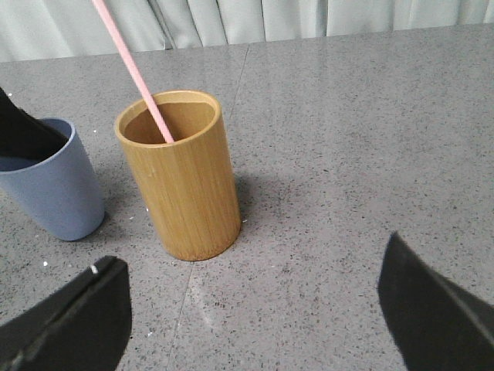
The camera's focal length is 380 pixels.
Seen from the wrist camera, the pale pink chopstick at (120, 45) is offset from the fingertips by 0.10 m to the left.
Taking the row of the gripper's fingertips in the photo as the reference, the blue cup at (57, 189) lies above it.
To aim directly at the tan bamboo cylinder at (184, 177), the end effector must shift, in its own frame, down.
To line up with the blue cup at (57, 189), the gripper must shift left.
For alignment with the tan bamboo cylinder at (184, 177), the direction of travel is left.
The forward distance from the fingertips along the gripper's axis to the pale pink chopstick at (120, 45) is 0.21 m.
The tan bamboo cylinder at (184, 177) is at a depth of 0.28 m.
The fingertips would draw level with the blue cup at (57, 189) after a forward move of 0.21 m.
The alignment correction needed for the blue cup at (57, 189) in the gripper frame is 0.17 m to the left and 0.06 m down.
